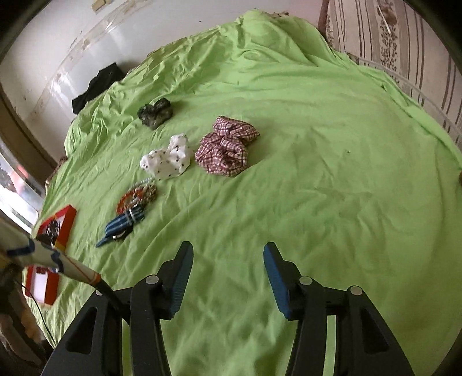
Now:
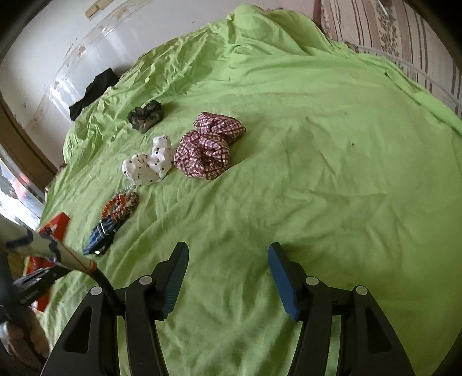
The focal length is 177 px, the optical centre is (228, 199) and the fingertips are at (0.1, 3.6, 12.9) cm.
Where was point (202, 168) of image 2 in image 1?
[227, 167]
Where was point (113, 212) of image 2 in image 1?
[130, 203]
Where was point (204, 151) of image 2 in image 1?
[226, 152]
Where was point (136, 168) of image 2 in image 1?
[157, 164]
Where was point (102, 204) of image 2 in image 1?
[118, 196]
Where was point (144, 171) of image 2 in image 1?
[164, 166]
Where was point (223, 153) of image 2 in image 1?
[243, 155]
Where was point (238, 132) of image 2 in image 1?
[253, 136]
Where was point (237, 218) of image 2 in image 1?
[256, 207]
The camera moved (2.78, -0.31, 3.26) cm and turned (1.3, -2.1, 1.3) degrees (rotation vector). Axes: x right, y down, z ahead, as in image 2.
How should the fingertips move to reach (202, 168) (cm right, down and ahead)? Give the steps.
In image 1: (227, 167)
Lens distortion: small
With the camera's turn undone = (227, 167) rotated by (-1.3, 2.1, -1.3) degrees = (233, 171)
Disparity in x = 233 - 202 = 31 px
Pixels from centre = 233 - 228 = 5 px
Depth = (focal length · move right - pixels from centre · move ahead) / disparity = (177 · 2.78 - 5 · 3.26) / 31 = (492.06 - 16.3) / 31 = 475.76 / 31 = 15.3 cm
Right of the camera = (x - centre x) · depth / focal length = (202 - 228) · 15.3 / 177 = -2.2 cm
Down from the camera = (y - centre y) · depth / focal length = (168 - 199) · 15.3 / 177 = -2.7 cm
From the fingertips = (right, down, depth) - fingertips = (-2.2, -2.7, 15.3) - (0.1, 3.6, 12.9) = (-2.3, -6.3, 2.4) cm
If I closed now, would that point be between the fingertips? no
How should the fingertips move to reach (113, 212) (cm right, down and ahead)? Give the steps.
In image 1: (130, 203)
Lens distortion: too large to triangulate
Depth by eye ≈ 22.5 cm
Right of the camera ≈ -17.3 cm
Down from the camera ≈ 1.9 cm
From the fingertips = (right, down, depth) - fingertips = (-17.3, 1.9, 22.5) - (0.1, 3.6, 12.9) = (-17.4, -1.7, 9.6) cm
If I closed now, would that point be between the fingertips? no
